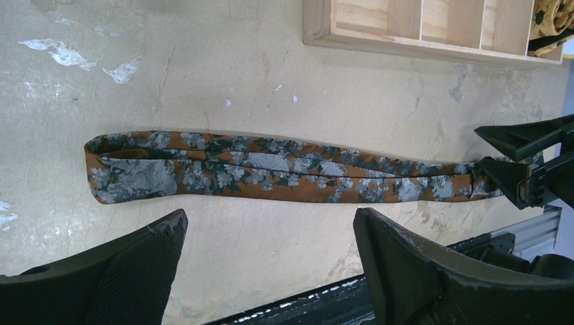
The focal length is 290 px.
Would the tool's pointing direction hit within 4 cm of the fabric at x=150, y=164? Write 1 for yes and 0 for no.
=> 0
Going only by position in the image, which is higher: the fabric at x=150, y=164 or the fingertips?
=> the fabric at x=150, y=164
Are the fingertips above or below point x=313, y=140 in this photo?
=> below
